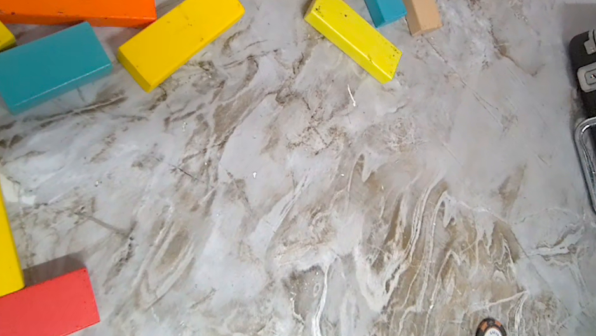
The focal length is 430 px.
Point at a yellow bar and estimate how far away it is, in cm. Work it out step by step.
Position in the image: (331, 16)
Opposite edges: (313, 0), (396, 70)
Size in pixels = √((396 - 313)² + (70 - 0)²) = 109 px
Actual size ≈ 9.1 cm
Distance = focal length × actual size / size in pixels = 430 × 9.1 / 109 = 35.9 cm
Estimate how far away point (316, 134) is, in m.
0.340
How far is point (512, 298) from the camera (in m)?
0.406
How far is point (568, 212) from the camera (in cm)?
46.9
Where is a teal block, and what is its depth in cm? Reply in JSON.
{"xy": [60, 62], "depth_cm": 25.3}
